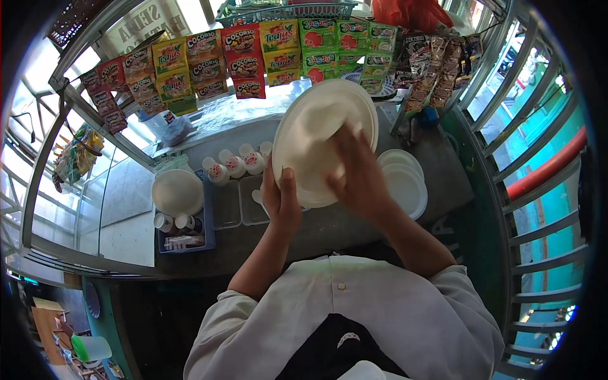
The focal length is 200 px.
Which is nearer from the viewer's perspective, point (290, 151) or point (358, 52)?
point (290, 151)

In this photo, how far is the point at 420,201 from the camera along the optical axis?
59.1cm

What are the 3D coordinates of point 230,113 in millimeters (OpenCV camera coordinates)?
(-214, -269, 574)

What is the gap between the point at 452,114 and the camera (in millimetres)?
659

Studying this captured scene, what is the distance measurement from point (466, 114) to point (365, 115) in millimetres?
751

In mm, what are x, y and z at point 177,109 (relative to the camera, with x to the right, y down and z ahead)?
(-267, -194, 348)

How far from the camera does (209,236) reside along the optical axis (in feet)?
1.914

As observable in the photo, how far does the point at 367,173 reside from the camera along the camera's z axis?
0.883ft

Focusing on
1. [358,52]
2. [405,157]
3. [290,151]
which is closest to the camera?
[290,151]

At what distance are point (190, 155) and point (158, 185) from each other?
0.233m

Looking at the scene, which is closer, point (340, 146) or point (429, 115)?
point (340, 146)

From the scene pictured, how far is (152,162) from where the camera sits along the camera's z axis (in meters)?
0.552

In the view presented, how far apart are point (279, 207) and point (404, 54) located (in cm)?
46.7

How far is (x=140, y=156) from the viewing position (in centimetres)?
49.3

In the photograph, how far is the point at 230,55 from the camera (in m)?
0.294

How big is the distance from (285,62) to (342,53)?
0.119 metres

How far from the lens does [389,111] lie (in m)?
0.718

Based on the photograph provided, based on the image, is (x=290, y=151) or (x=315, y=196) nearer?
(x=290, y=151)

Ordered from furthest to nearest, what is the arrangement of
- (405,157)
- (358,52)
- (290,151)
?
(405,157) → (358,52) → (290,151)

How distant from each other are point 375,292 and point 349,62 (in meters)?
0.468

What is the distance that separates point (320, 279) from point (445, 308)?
196 mm

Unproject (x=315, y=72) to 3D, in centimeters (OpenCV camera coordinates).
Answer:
(3.8, -24.4, 32.9)

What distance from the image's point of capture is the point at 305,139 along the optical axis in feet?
0.905
